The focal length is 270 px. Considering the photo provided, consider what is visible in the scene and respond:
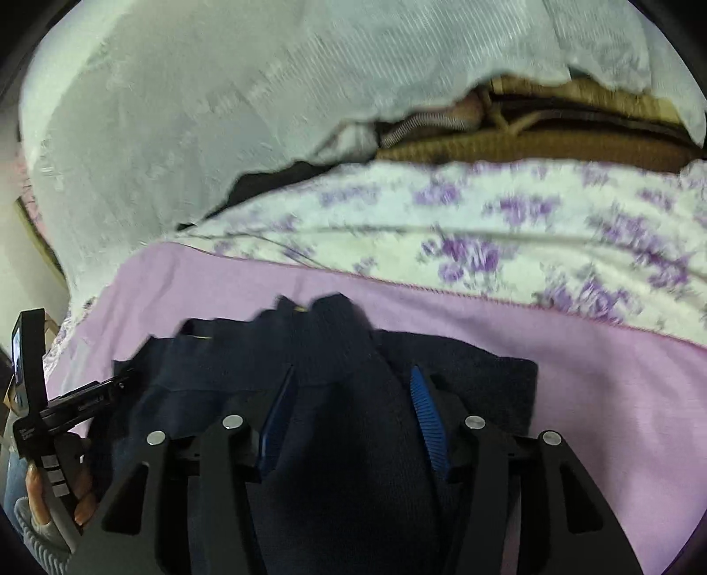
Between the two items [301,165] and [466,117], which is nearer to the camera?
[466,117]

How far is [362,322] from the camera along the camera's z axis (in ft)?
0.546

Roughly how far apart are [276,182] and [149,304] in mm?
290

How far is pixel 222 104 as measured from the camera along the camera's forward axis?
0.327 m

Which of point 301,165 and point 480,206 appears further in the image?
point 301,165

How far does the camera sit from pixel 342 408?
0.422ft

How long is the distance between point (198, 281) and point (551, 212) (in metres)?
0.364

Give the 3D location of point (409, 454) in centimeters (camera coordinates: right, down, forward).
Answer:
(2.3, 6.5, 10.1)

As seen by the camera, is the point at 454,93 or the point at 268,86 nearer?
the point at 454,93

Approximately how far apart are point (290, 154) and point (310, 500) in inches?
17.69

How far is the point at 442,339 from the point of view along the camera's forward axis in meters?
0.142

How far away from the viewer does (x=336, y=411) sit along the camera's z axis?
5.06 inches

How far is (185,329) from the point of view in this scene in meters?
0.224

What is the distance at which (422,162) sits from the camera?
0.328m

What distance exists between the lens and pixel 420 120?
307 mm

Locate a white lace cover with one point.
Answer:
(198, 102)

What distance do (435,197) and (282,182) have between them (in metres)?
0.317

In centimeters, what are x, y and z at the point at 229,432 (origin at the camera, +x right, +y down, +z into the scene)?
(-3.8, 3.9, 6.8)
